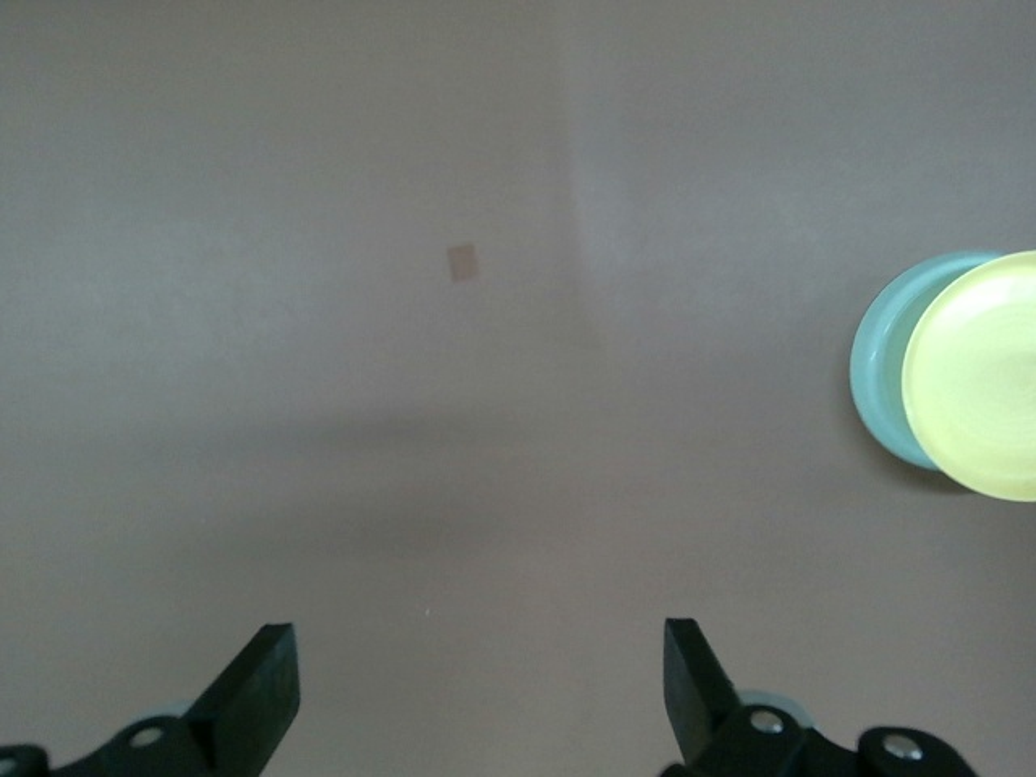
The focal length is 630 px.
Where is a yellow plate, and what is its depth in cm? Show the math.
Pixel: (968, 365)
Edge pixels: (968, 272), (968, 486)
Span in pixels = 486 - 272 = 214 px
Real span ≈ 15.0 cm
Depth = focal length × real span / span in pixels = 630 × 15.0 / 214 = 44.2 cm
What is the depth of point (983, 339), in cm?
43.2
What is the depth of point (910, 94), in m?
0.487
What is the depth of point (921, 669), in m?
0.542
